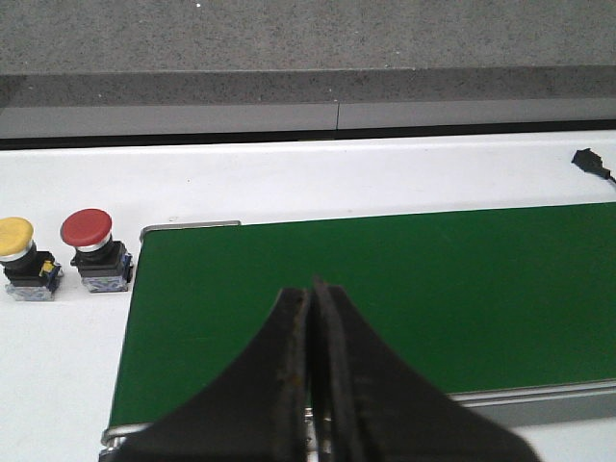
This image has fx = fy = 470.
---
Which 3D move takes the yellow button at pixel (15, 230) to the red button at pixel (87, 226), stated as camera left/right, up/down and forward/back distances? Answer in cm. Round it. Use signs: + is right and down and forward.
[5, 0, 0]

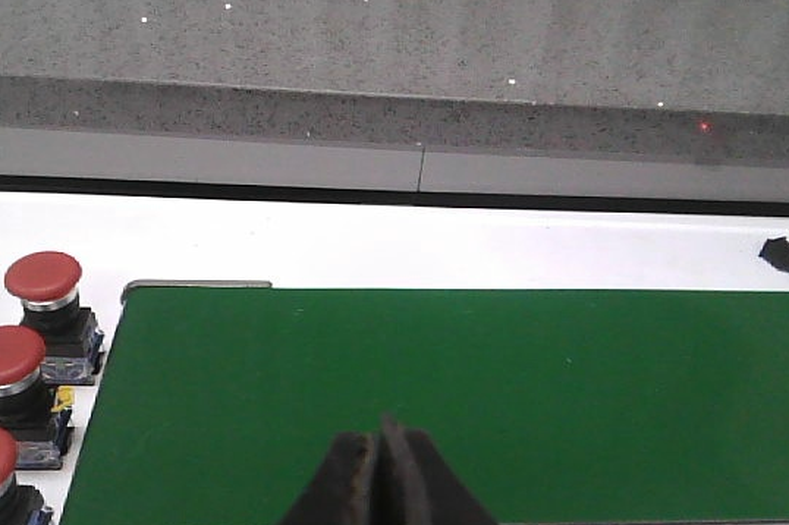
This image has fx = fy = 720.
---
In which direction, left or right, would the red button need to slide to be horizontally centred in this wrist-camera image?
right

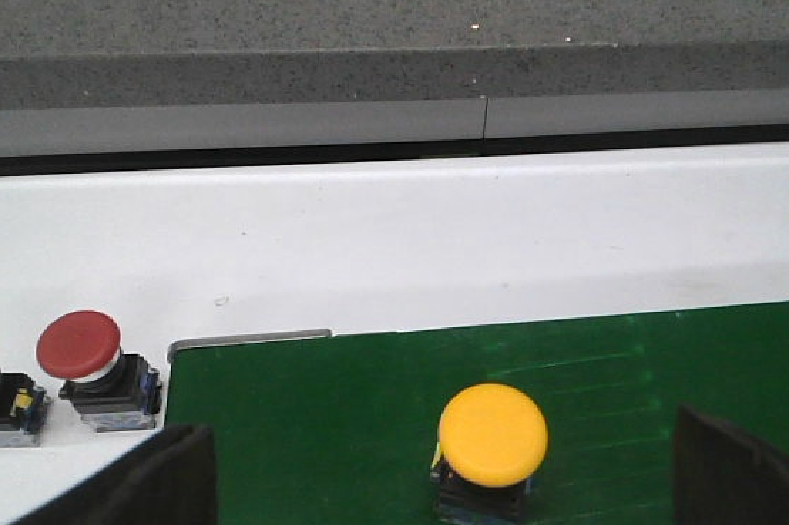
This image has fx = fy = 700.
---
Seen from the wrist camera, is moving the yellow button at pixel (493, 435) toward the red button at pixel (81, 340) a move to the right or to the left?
left

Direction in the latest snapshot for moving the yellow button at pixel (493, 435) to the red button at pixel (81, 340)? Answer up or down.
up

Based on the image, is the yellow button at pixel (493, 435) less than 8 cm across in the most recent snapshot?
yes

